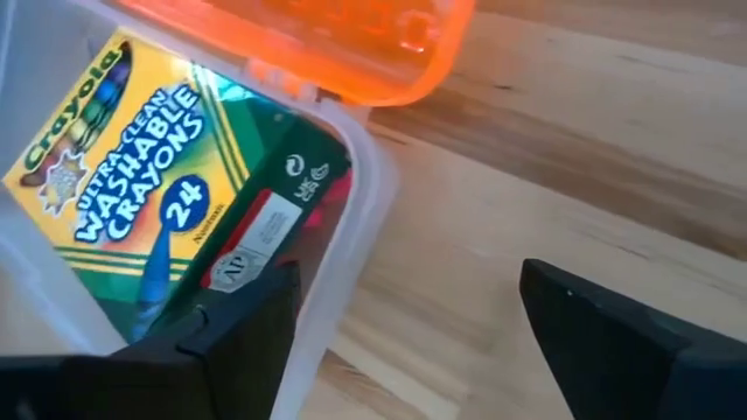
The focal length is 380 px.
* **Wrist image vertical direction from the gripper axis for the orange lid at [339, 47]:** Up
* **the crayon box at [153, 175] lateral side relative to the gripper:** Left
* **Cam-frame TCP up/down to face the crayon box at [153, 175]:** Up
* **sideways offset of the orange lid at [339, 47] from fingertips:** 2.5 cm to the left
